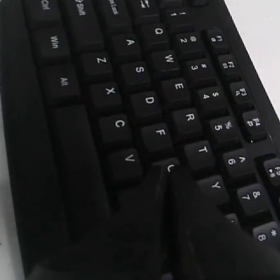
The distance separating the keyboard near x=87, y=136 from the fingertips is 5.5 centimetres.
